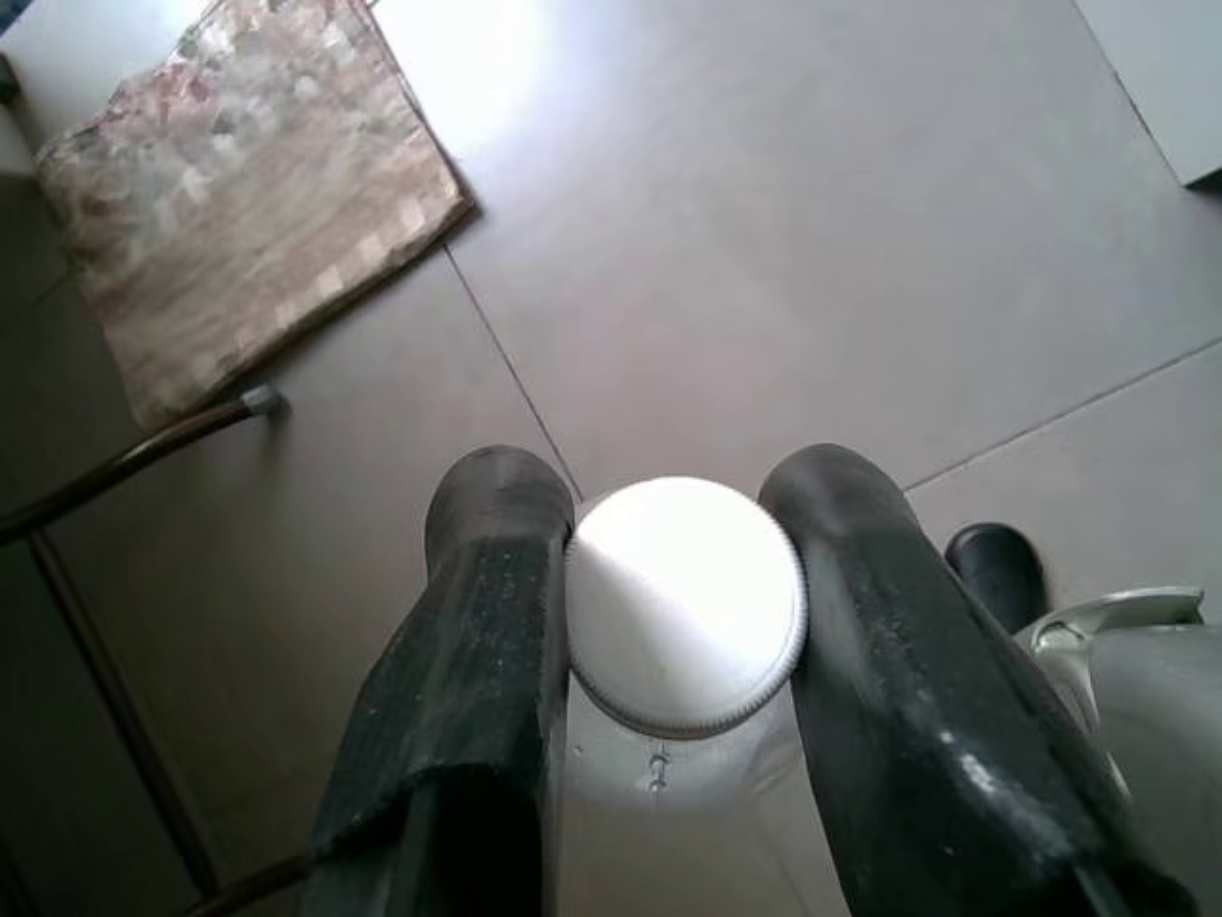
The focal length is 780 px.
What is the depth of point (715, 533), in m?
0.085
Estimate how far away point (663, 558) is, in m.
0.084
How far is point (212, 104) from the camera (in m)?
0.728
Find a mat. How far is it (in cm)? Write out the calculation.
Pixel: (237, 182)
Endpoints: (152, 69), (322, 316)
Size in pixels = sqrt((322 - 152)**2 + (316 - 69)**2) = 300 px
Real size ~ 30.0 cm
Distance = focal length * real size / size in pixels = 780 * 30.0 / 300 = 78.0 cm
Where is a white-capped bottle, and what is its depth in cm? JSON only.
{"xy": [686, 602], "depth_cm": 8.2}
